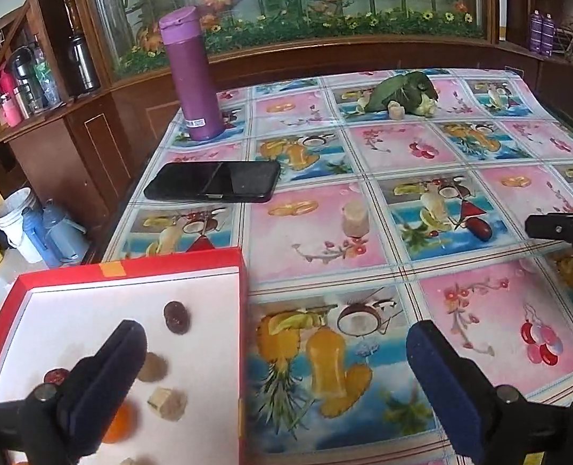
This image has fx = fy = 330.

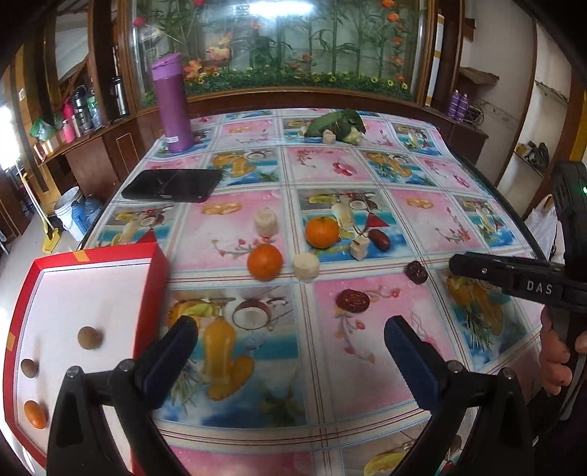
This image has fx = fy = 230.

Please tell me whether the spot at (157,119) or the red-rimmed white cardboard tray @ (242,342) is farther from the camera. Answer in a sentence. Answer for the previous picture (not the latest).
The spot at (157,119) is farther.
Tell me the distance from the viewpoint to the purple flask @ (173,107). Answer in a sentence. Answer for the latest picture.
It's 13.2in away.
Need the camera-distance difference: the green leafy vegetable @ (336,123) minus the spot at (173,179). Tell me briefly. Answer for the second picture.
Approximately 4.1in.
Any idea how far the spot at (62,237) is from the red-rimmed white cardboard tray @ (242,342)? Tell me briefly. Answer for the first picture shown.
About 61.1in.
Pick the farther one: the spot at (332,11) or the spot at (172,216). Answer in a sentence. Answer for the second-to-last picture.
The spot at (332,11) lies farther out.
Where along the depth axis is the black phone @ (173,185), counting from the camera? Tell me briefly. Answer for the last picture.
Close to 11.8in.
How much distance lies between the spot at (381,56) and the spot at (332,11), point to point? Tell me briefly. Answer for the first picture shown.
11.3in or so.
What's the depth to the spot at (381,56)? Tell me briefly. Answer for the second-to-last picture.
About 46.4in.
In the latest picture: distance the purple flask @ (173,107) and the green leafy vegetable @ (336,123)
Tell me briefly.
Roughly 13.4in in a straight line.
